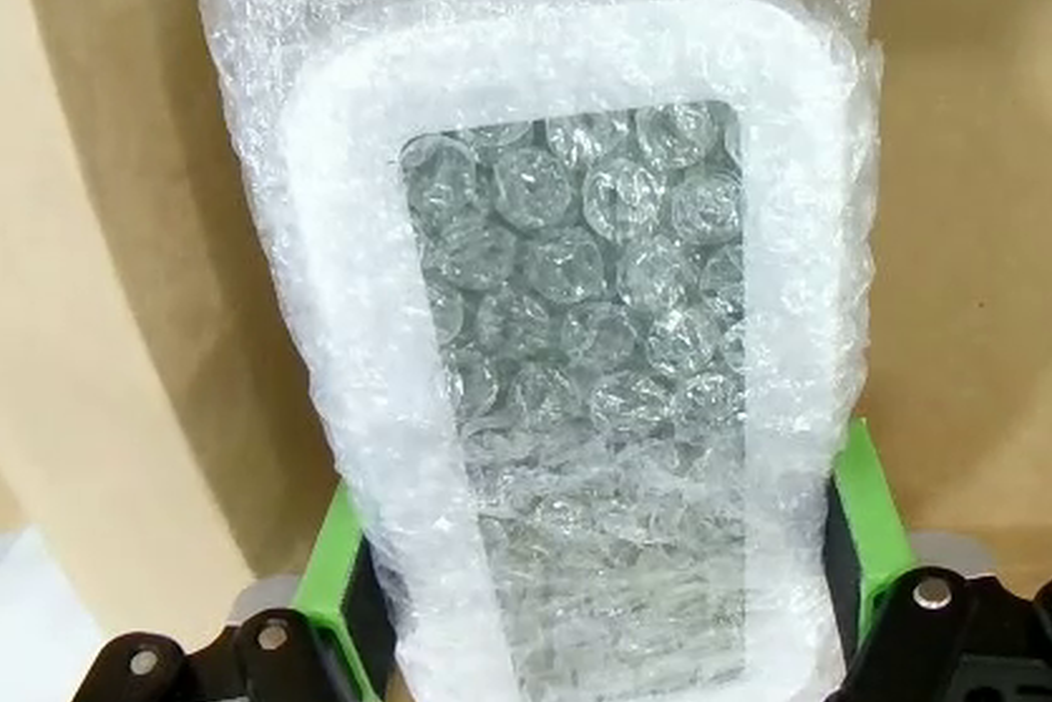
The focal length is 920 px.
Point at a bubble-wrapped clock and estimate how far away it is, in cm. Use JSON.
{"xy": [557, 142], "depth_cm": 10.2}
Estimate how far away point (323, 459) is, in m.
0.163
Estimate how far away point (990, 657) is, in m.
0.089
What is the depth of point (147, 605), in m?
0.171
